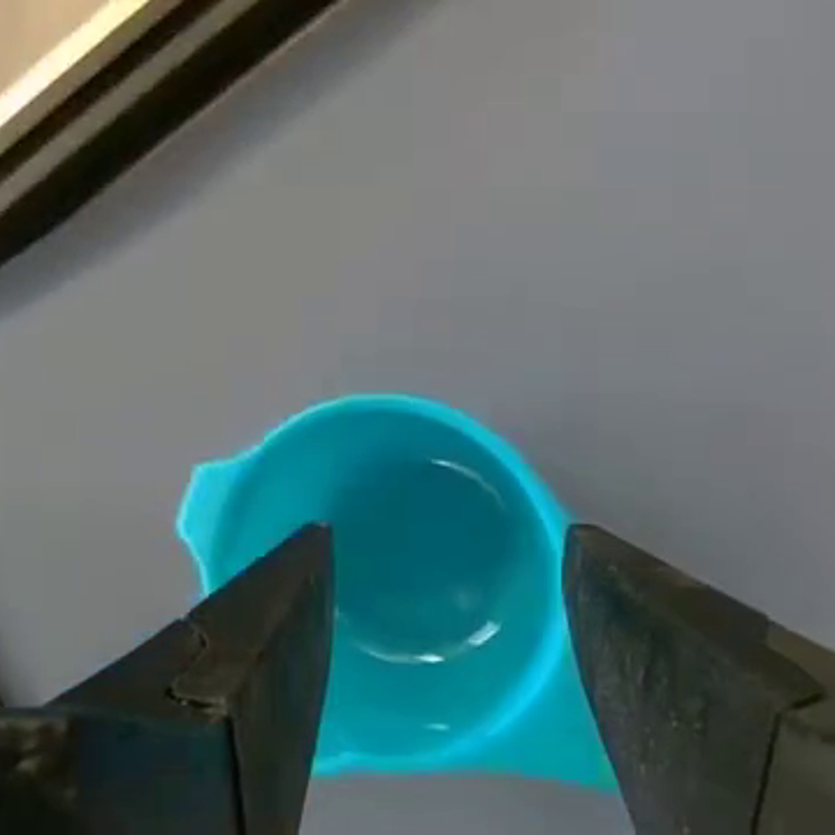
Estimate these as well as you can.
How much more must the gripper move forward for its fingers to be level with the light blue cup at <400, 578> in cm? 5.8
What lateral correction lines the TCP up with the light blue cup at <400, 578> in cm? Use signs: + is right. -0.6
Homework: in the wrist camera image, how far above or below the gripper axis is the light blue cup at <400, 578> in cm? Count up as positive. -4.0
